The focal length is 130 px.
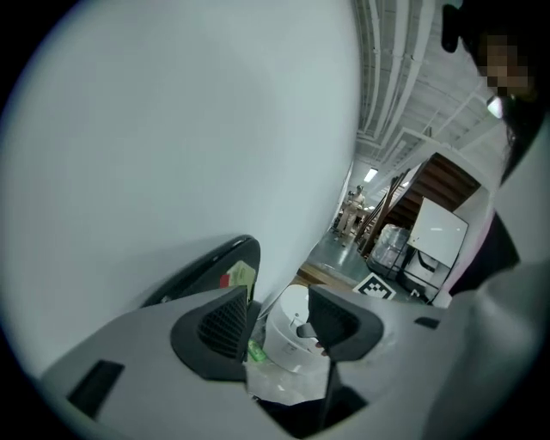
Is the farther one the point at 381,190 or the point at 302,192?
the point at 381,190

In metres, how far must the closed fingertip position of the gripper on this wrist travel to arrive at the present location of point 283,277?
1.09

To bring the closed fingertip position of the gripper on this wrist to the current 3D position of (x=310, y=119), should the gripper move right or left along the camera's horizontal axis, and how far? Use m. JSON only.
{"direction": "right", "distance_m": 0.114}

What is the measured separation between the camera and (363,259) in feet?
10.10

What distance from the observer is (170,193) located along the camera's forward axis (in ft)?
0.50

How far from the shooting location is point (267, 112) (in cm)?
22.9

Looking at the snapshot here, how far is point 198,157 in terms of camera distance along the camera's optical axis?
0.17 m

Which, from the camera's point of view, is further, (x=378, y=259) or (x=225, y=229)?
(x=378, y=259)

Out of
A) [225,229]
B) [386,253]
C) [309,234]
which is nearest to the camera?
[225,229]

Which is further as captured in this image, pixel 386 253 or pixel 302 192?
pixel 386 253

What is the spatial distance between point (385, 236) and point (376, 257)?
1.694 feet

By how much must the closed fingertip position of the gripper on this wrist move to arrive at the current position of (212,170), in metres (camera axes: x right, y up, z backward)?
(-0.115, 0.138, -0.086)

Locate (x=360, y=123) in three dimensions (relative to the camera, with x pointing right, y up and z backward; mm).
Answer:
(1420, 1670, -1668)

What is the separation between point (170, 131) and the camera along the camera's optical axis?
0.12 meters

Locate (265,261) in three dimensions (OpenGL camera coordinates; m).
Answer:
(-0.054, -0.186, -0.576)

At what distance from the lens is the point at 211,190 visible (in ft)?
0.69

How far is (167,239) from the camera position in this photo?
0.17m

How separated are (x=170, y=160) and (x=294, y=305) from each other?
87.8 cm

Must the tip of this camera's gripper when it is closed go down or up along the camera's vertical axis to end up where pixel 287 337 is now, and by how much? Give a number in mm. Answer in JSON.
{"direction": "down", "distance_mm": 628}

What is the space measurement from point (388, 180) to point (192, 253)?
5.19 meters

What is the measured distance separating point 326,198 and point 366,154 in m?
2.65

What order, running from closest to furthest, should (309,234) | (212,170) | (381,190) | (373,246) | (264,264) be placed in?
(212,170), (264,264), (309,234), (373,246), (381,190)

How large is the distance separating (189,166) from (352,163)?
4130mm

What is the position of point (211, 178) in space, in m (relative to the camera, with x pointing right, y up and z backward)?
(-0.110, 0.073, -0.200)

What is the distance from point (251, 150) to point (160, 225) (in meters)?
0.21

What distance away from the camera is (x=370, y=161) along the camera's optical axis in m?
2.96

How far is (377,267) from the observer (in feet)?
7.69
